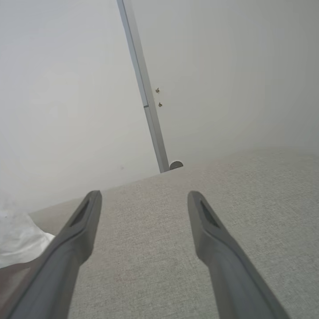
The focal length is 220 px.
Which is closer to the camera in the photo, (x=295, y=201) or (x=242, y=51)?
(x=295, y=201)

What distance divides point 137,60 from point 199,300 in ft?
1.59

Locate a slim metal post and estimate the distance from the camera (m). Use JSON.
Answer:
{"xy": [144, 88], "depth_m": 0.543}

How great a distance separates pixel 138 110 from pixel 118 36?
170mm

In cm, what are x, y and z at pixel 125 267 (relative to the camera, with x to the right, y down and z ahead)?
(-3.6, 11.5, 23.0)

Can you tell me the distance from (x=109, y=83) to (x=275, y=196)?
411 mm

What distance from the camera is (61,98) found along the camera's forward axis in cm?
49.7

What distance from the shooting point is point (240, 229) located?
0.827ft

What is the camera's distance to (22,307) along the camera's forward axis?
0.177 ft

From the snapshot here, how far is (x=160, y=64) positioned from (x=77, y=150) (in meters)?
0.30

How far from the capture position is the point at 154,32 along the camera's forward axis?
51.2 centimetres

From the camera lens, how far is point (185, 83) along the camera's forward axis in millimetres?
584

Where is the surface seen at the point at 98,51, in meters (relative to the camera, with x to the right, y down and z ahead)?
(-0.136, -0.242, 0.479)

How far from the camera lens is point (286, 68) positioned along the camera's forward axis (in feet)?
2.06

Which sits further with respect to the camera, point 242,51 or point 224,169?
point 242,51

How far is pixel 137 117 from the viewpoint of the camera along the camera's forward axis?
55.3cm

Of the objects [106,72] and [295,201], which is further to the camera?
[106,72]

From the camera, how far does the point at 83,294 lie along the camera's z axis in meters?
0.21
